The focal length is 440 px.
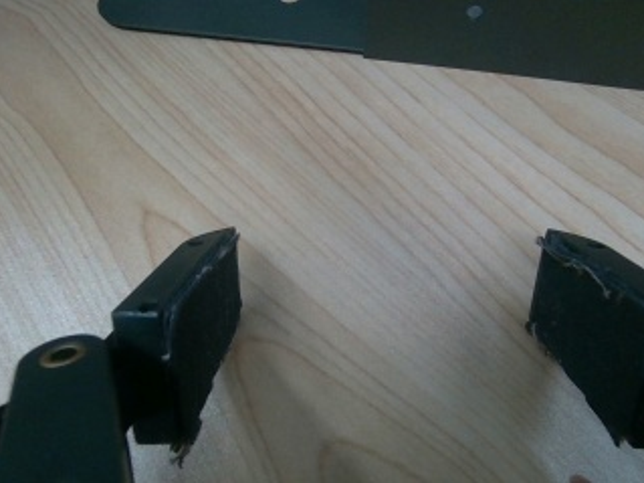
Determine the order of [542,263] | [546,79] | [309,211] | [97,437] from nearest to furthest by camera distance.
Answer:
[97,437], [542,263], [309,211], [546,79]

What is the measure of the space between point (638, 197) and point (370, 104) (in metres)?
0.08

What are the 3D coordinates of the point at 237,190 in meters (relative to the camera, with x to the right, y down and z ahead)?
(-0.024, -0.014, 0.124)

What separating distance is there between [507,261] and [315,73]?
0.283ft

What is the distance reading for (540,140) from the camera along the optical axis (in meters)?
0.13

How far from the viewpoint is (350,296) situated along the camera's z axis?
0.11 meters

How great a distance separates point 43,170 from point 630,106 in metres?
0.18

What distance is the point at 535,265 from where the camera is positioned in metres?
0.11

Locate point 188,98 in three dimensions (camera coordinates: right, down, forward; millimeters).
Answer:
(-43, -46, 143)

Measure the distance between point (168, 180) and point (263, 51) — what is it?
0.194ft

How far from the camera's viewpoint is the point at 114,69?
0.494ft

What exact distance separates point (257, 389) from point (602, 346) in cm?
6.8

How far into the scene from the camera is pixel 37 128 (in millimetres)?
139

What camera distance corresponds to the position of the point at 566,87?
0.454 feet

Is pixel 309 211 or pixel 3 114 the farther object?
pixel 3 114

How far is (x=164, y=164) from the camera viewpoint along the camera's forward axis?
0.13 metres

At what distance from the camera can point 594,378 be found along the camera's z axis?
0.233ft

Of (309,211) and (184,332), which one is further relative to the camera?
(309,211)

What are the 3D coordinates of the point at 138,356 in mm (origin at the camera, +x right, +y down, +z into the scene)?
(-26, 16, 64)

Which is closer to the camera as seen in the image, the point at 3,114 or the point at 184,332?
the point at 184,332

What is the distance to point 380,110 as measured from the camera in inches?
5.38

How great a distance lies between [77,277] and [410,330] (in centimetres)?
8.4

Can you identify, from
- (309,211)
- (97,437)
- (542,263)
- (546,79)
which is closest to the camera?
(97,437)
